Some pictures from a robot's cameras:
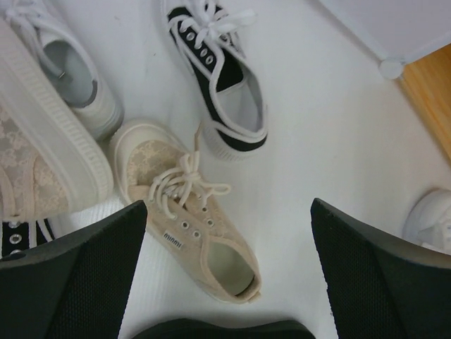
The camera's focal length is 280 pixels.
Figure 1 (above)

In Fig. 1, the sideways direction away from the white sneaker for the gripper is right.
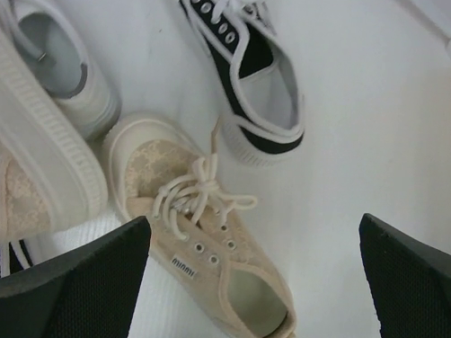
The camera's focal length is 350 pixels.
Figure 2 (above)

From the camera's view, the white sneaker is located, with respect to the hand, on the left.
